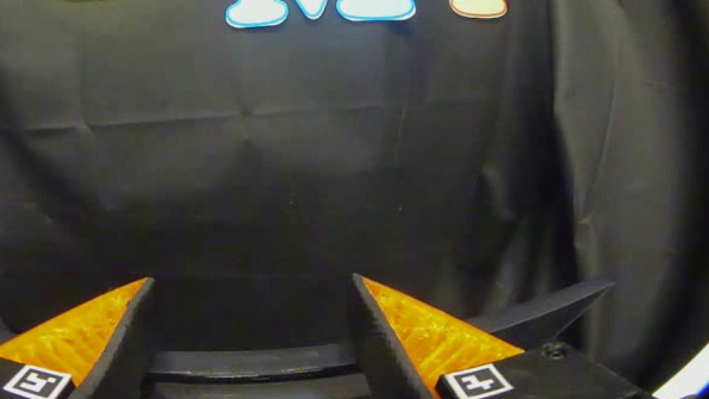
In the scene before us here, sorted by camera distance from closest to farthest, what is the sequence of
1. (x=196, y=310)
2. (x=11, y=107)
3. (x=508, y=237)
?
(x=11, y=107)
(x=196, y=310)
(x=508, y=237)

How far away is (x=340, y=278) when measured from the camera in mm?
912

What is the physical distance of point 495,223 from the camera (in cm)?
95.4

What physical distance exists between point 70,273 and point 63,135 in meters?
0.383

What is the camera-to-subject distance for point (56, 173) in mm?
635

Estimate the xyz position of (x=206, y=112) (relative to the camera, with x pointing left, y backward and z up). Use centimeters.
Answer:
(27.6, -67.8, 18.5)

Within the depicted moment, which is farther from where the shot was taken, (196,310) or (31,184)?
(196,310)

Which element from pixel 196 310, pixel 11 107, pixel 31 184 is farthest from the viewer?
pixel 196 310

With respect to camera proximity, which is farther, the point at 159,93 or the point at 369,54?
the point at 369,54

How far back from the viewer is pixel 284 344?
96.1 cm

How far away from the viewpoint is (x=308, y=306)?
925 millimetres

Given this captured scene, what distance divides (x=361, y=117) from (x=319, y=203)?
0.720 feet

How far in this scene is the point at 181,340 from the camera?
2.868 feet

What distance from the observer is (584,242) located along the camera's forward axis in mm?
694

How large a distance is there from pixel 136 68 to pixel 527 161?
0.879 metres

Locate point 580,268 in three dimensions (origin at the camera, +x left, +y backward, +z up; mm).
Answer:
(-476, -701, -182)

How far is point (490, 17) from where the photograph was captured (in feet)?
2.490

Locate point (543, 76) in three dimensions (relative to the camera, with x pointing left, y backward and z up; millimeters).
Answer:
(-447, -775, 287)

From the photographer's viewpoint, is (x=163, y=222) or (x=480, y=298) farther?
(x=480, y=298)

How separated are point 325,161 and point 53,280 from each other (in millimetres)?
726

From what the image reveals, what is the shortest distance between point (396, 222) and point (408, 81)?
1.157 feet

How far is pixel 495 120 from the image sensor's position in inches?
33.80

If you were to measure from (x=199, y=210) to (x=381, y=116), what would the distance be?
0.431 m
